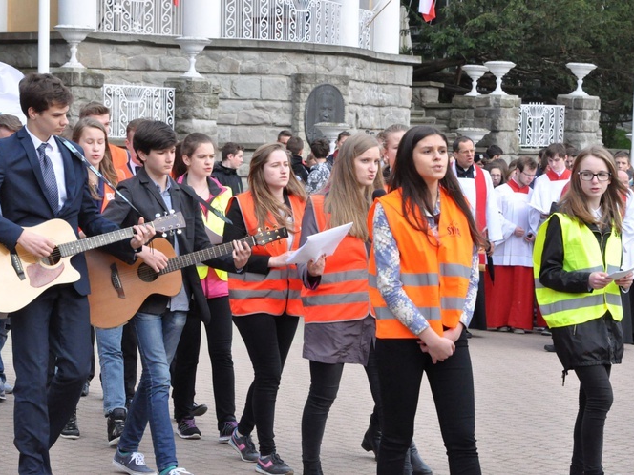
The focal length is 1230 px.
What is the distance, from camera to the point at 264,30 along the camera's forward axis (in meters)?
22.7

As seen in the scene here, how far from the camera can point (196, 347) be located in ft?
26.3

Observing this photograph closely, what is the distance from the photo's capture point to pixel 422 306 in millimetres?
5341

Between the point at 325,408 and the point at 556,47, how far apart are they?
2378cm

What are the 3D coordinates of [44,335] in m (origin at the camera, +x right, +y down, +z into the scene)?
(-1.33, 0.48, 6.00)

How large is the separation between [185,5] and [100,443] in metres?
15.0

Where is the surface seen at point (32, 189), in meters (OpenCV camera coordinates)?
(-1.40, -0.24, 6.03)

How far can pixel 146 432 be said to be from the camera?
815 cm

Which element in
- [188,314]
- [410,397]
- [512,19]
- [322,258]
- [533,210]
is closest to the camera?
[410,397]

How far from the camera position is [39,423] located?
19.6 feet

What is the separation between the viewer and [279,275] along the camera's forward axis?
23.2 feet

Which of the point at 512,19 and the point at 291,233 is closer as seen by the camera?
the point at 291,233

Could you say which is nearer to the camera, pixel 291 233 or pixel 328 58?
pixel 291 233

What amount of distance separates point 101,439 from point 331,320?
2.04m

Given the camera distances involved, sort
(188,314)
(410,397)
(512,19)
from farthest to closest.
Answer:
(512,19) > (188,314) > (410,397)

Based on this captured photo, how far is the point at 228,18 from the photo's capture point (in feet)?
74.3

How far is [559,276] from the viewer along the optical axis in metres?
6.30

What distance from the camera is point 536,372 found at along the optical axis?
36.1 feet

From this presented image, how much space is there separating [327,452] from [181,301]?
1512mm

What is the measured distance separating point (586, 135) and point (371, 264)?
2198 cm

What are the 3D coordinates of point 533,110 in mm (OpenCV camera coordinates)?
(4631, -2730, 26320)

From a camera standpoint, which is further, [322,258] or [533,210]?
[533,210]

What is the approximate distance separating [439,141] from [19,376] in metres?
2.33
